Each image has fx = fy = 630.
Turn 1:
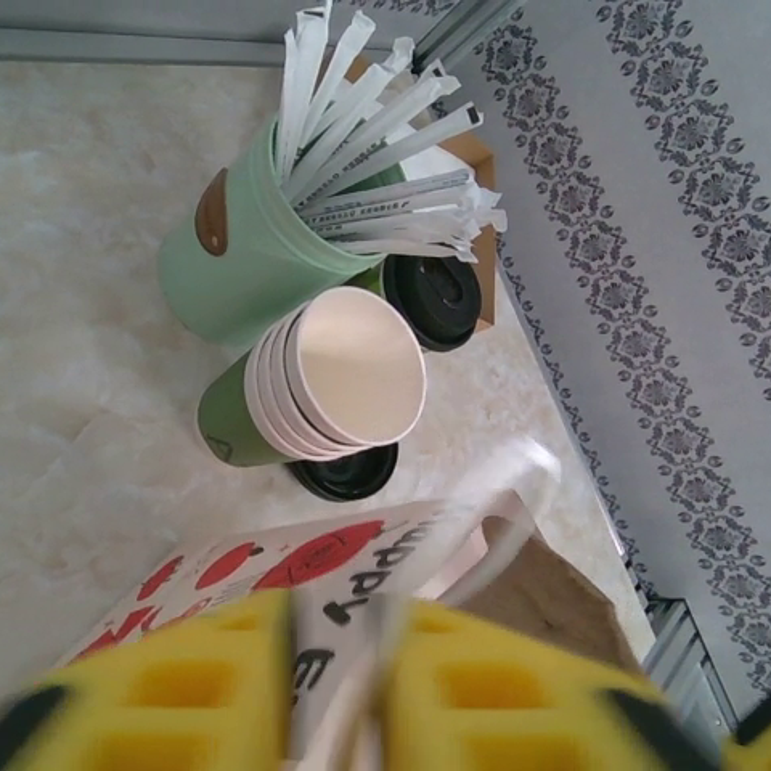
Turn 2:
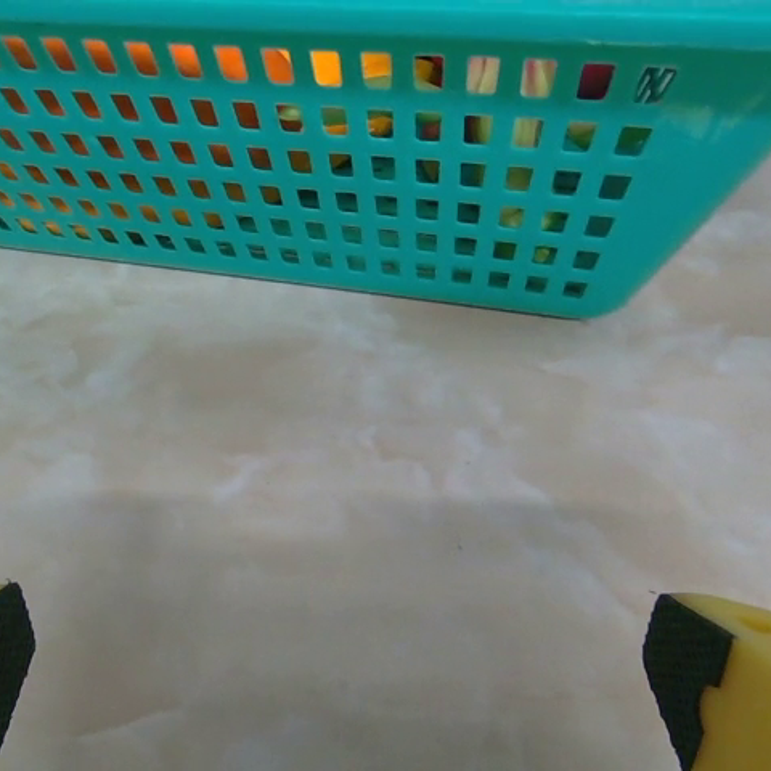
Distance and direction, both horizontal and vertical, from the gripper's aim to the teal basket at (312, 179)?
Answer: 0.6 centimetres to the left and 5.0 centimetres up
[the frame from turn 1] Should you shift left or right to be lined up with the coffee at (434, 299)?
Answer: right
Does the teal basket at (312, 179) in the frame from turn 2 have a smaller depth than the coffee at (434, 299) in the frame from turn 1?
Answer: yep
